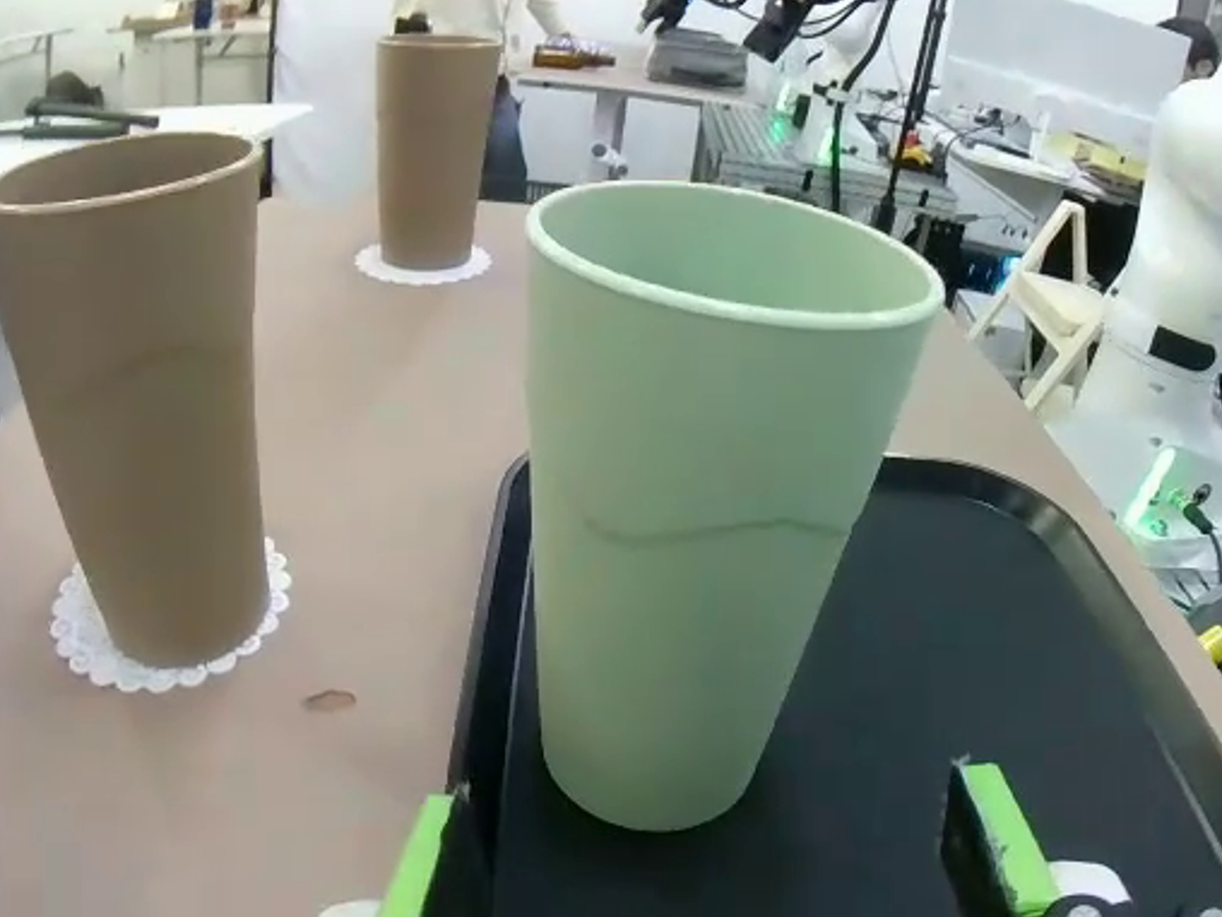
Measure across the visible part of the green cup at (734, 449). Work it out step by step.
Physical span ≈ 16.1 cm
Endpoints: (734, 188), (734, 802)
Apparent span = 802 − 188 = 614 px
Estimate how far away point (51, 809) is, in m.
0.189
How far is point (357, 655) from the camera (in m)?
0.271
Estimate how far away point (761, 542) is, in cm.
16.5
